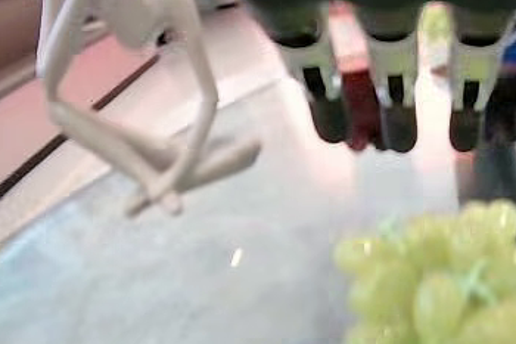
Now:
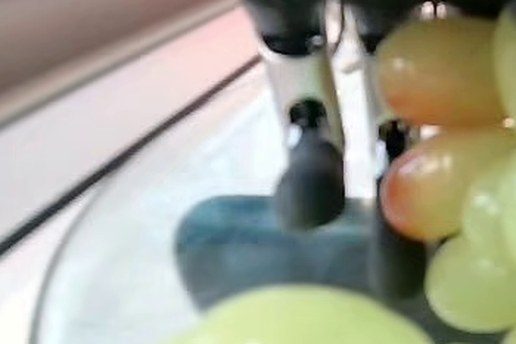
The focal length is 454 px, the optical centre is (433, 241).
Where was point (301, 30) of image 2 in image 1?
on the gripper
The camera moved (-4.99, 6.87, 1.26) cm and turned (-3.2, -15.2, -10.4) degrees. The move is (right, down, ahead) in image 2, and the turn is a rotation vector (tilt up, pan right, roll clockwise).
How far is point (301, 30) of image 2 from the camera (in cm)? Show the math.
In image 1: it moves with the camera, so can't triangulate
Depth ≈ 10.2 cm
